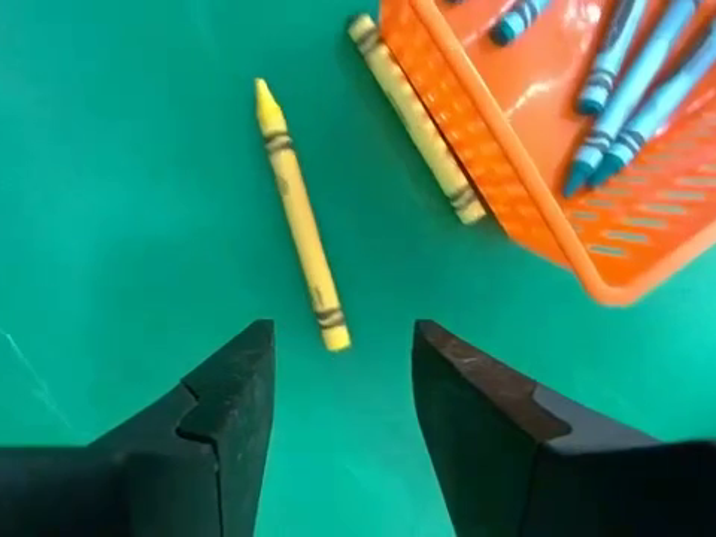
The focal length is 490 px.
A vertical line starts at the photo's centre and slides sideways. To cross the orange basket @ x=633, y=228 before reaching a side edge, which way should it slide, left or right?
right
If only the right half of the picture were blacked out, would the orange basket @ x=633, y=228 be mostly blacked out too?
yes
